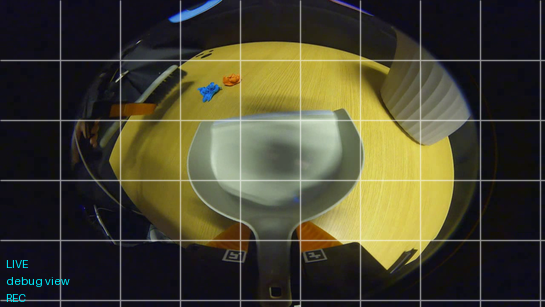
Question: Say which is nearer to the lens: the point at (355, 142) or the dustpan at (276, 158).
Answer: Between the point at (355, 142) and the dustpan at (276, 158), the one more in the foreground is the point at (355, 142).

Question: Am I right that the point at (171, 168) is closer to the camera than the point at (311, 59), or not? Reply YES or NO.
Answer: YES.

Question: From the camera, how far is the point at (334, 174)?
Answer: The z-distance from the camera to the point at (334, 174) is 0.154 metres.

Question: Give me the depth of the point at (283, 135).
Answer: Seen from the camera, the point at (283, 135) lies at a depth of 0.180 metres.

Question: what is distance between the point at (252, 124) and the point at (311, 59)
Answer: A straight line from the point at (252, 124) to the point at (311, 59) would be 0.279 metres long.

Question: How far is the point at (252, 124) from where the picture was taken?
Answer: The photo places the point at (252, 124) at a depth of 0.186 metres.

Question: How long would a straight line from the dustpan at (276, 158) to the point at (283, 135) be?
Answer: The Euclidean distance from the dustpan at (276, 158) to the point at (283, 135) measures 0.036 metres.

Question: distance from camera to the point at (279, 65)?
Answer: In camera coordinates, the point at (279, 65) has a depth of 0.255 metres.

